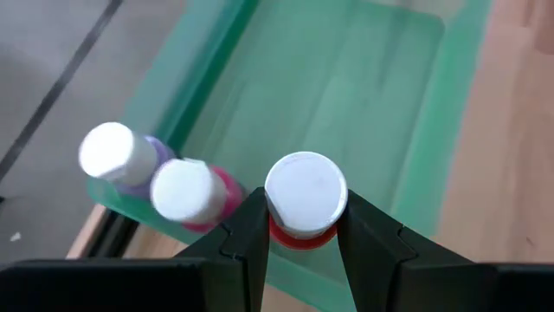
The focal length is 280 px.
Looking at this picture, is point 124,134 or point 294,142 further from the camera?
point 294,142

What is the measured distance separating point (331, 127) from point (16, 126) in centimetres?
172.7

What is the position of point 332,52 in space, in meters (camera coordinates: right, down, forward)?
(0.046, -0.091, 0.240)

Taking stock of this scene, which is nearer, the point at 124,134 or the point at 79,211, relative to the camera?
the point at 124,134

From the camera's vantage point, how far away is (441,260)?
5.8cm

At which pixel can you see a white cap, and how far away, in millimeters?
[302, 234], 88 millimeters

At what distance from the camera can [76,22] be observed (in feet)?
4.975

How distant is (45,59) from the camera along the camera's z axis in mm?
1460

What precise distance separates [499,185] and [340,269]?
123 millimetres

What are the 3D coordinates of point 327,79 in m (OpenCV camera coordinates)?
(0.040, -0.066, 0.232)

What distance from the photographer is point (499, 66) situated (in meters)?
0.216

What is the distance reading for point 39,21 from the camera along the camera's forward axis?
61.50 inches

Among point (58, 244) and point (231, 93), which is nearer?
point (231, 93)

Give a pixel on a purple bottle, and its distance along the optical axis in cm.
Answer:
[117, 155], 12.2 cm

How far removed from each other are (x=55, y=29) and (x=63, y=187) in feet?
3.111

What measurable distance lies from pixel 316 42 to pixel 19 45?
2.003m

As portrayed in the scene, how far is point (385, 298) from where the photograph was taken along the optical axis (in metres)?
0.065

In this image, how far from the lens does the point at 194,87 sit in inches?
8.73

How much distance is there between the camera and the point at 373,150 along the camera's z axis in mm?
209
